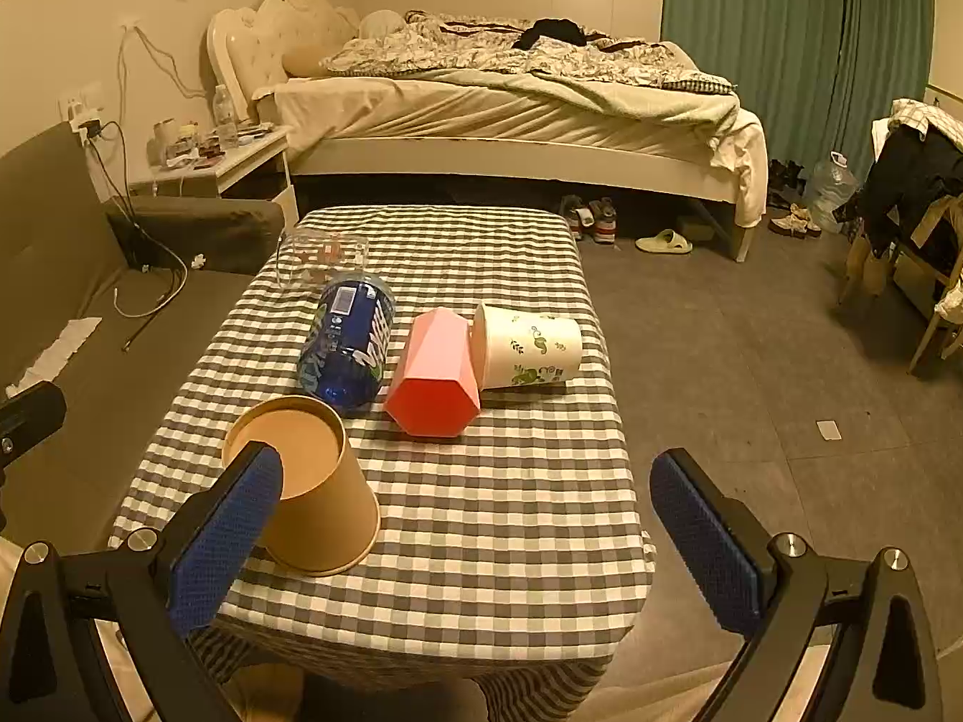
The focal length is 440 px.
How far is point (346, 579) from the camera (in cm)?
23.6
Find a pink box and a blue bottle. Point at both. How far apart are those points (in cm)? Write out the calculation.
Pink box: pixel (434, 396), depth ~ 30.6 cm
Blue bottle: pixel (346, 344), depth ~ 32.2 cm
Gap across the image ~ 7.5 cm
Depth gap = 32.2 - 30.6 = 1.6 cm
Distance = sqrt(gap across the image**2 + depth gap**2) = sqrt(7.5**2 + 1.6**2) = 7.7 cm
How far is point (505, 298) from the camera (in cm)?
47.5
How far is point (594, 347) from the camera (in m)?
0.413
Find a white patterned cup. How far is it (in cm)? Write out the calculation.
Pixel: (518, 347)
Edge pixels: (471, 346), (582, 346)
Apparent size = 582 - 471 = 111 px
Real size ~ 8.9 cm
Distance = focal length * real size / apparent size = 440 * 8.9 / 111 = 35.3 cm
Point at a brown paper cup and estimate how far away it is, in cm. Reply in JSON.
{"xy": [323, 526], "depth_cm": 21.7}
